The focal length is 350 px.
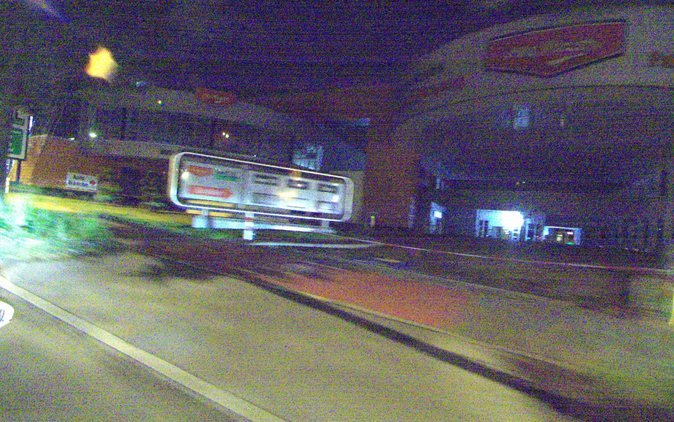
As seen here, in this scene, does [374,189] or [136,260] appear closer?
[136,260]

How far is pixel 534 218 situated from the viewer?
68.5 m

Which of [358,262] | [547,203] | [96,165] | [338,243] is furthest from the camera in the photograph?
[547,203]

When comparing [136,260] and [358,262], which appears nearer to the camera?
[136,260]

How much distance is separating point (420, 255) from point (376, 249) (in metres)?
1.71

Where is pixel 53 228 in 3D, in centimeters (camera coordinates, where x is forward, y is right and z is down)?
(921, -757, 19)

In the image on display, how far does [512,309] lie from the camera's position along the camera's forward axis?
6316mm

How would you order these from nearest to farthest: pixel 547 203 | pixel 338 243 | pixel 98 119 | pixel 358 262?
pixel 358 262, pixel 338 243, pixel 98 119, pixel 547 203

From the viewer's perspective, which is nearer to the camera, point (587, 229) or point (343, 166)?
point (343, 166)

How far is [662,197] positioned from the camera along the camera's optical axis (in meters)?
42.1

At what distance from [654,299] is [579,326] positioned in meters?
4.04

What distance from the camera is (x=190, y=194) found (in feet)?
46.3

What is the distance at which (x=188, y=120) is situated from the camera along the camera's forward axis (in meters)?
42.8

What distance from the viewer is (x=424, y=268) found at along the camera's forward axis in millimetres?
10021

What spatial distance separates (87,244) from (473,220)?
6901 centimetres

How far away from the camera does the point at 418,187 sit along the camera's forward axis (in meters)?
48.7

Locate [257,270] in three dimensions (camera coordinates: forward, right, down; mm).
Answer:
(7451, -1755, 1026)

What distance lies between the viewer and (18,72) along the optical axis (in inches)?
352

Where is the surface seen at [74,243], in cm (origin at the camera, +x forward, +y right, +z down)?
(756, -577, 49)

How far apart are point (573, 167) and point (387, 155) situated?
2444cm

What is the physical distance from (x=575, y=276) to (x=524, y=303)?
551cm

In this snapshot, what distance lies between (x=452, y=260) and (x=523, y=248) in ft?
34.9

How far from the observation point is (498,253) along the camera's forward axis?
16.3 meters
